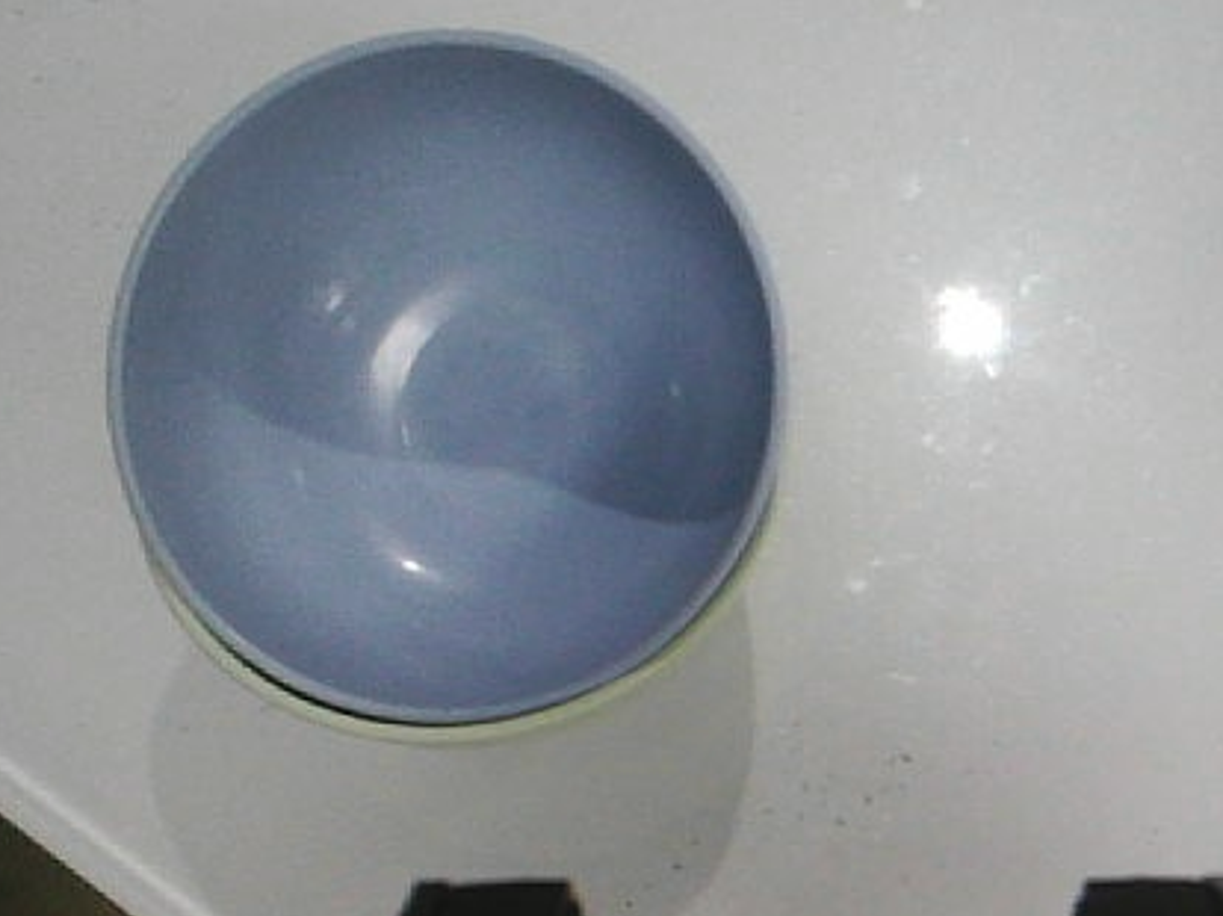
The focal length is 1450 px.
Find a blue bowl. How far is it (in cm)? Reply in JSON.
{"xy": [444, 364], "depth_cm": 35.0}
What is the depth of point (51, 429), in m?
0.369
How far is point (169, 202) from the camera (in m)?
0.291
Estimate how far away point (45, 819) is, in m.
0.335
